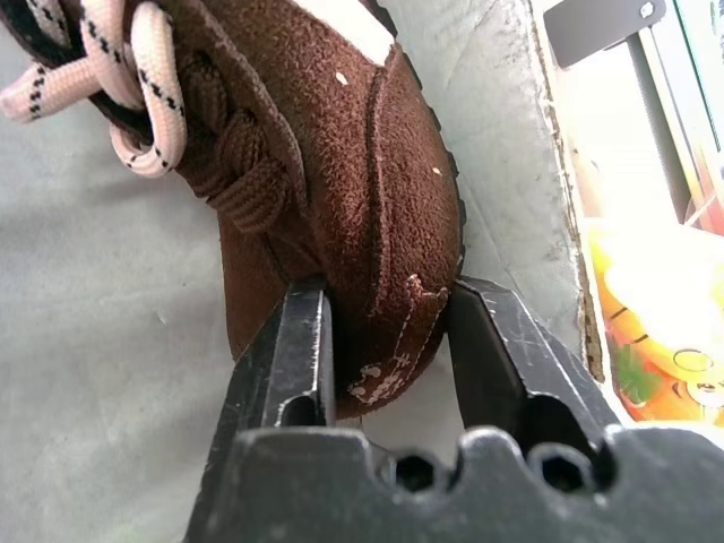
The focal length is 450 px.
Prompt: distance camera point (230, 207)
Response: About 8.5 cm

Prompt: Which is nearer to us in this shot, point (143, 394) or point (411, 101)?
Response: Point (411, 101)

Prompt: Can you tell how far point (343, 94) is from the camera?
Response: About 7.7 cm

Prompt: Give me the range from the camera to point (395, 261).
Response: About 7.8 cm

